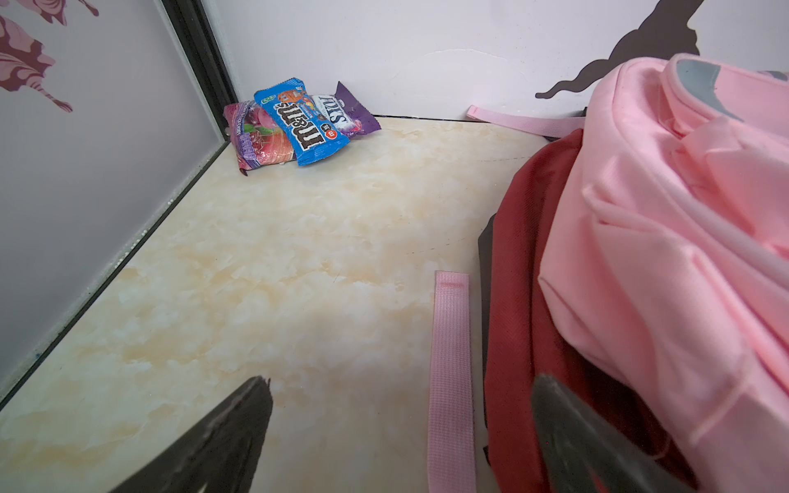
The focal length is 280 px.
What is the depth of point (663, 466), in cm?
10.2
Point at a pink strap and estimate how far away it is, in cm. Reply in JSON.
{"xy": [450, 415], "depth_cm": 15.9}
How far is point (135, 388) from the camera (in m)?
0.167
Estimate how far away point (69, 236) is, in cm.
23.9
